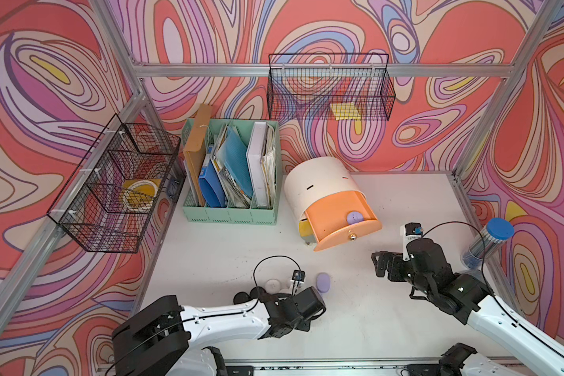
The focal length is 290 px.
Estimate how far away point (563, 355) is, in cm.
44.1
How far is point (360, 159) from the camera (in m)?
1.216
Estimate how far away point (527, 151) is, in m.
0.872
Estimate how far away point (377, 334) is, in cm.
82.6
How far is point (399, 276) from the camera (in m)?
0.711
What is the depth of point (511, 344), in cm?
48.2
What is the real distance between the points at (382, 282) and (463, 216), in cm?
43.5
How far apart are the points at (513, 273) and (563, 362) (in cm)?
58.8
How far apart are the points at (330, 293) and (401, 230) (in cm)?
31.7
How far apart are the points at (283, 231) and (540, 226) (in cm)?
78.3
